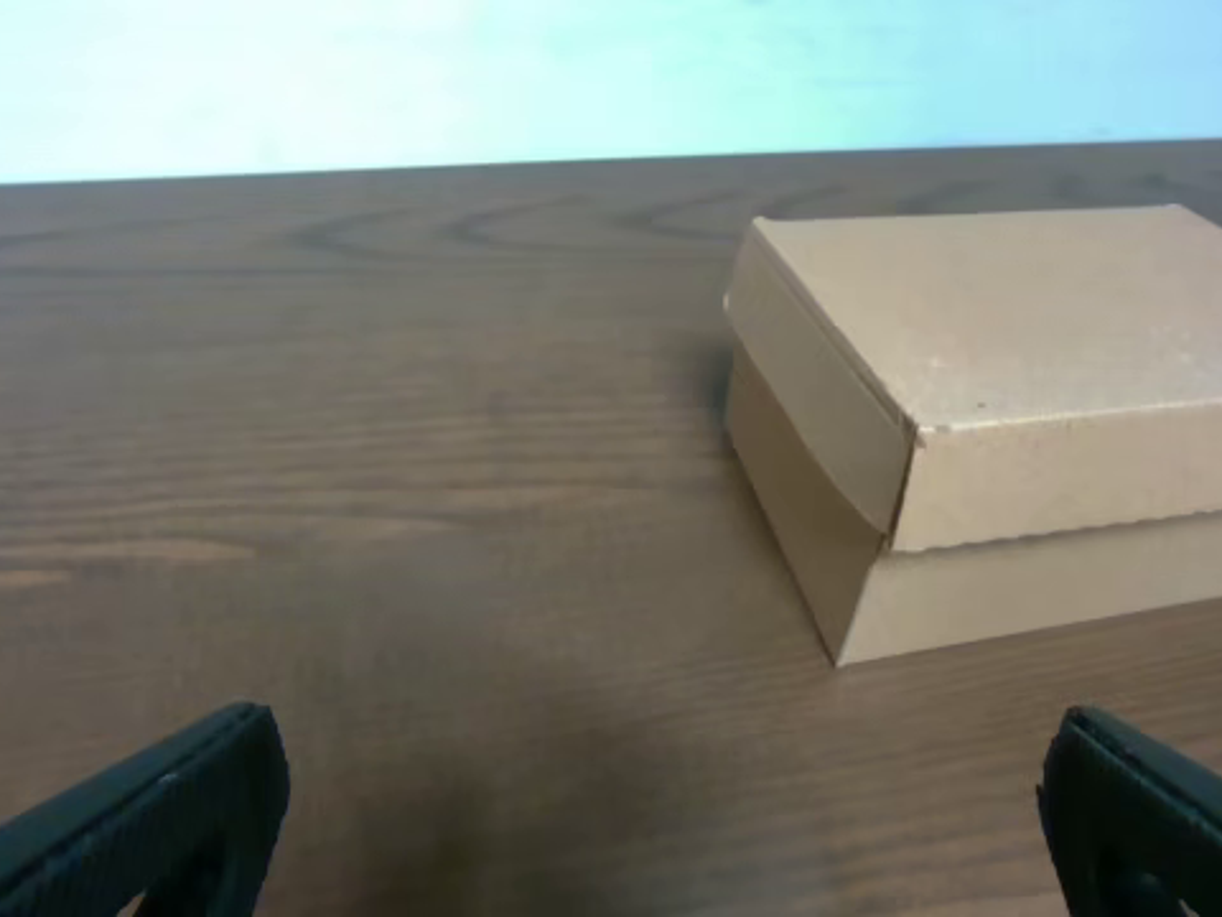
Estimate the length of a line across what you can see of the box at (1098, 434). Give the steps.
True size: about 15.7 cm
Edge pixels: (1091, 212), (1104, 614)
Apparent size = sqrt((1104 - 1091)^2 + (614 - 212)^2) = 402 px
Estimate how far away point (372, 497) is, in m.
0.33
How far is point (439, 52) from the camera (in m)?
0.54
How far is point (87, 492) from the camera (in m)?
0.32
